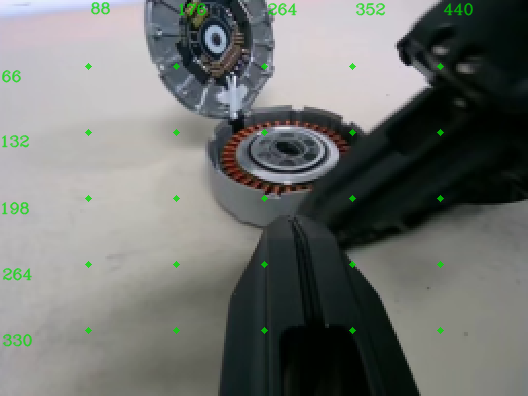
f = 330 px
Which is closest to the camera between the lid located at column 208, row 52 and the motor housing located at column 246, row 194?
motor housing
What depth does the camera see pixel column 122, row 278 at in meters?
0.153
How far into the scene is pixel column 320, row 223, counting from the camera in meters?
0.099
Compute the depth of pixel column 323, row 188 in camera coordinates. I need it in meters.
0.106
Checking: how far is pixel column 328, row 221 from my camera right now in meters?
0.102
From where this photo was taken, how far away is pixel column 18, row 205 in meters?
0.193
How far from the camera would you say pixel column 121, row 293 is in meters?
0.148
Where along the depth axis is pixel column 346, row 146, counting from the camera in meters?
0.195
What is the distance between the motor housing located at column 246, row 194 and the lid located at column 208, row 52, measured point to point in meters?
0.095
